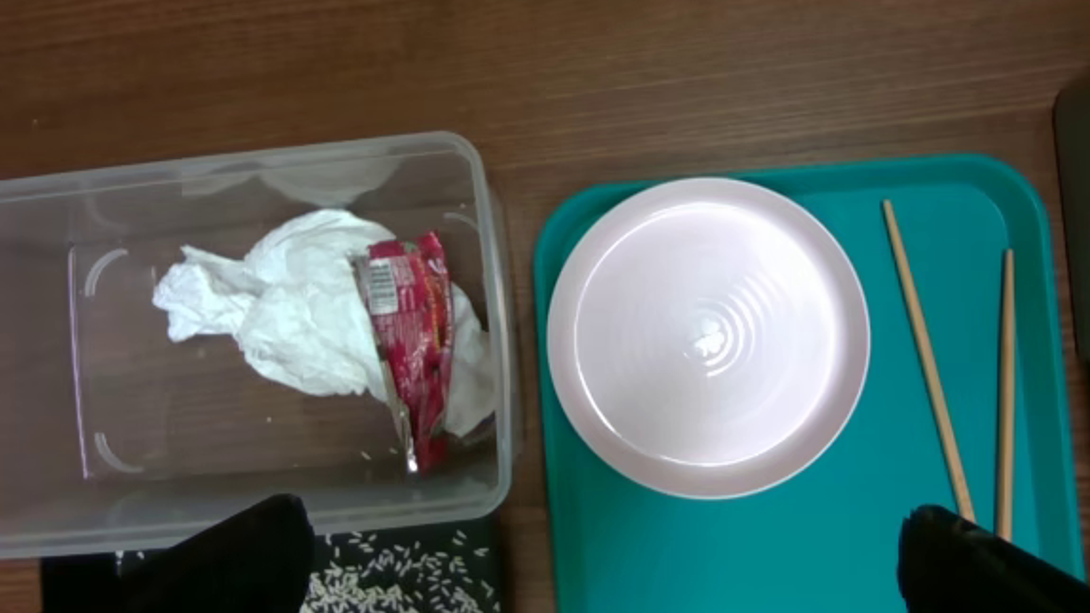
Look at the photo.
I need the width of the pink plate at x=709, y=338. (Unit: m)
0.189 m
